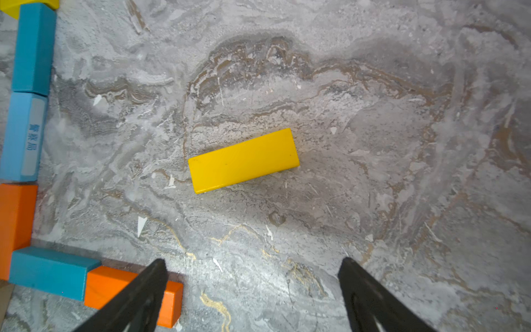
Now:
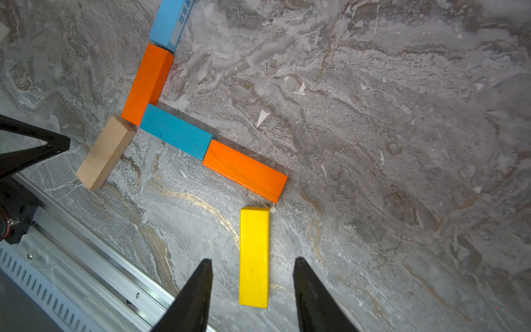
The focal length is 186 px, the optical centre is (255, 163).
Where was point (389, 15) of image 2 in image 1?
[230, 84]
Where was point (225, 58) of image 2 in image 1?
[89, 171]
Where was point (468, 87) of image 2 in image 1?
[323, 133]
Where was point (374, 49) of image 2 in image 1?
[227, 122]
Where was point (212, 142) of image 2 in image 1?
[89, 276]
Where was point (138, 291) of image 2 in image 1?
out of view
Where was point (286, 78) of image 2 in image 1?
[153, 175]
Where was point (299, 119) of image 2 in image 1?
[177, 215]
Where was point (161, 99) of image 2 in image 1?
[34, 235]
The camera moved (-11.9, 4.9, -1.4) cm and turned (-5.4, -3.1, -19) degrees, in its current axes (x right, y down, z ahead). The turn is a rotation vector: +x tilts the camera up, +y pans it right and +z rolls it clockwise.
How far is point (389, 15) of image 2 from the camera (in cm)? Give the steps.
In image 1: (230, 84)
Lens distortion: small, but non-square pixels can throw off triangulation
Depth by eye ≈ 18.3 cm
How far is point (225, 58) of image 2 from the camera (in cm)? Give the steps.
In image 1: (89, 171)
Lens distortion: small, but non-square pixels can throw off triangulation
Depth by eye ≈ 21.5 cm
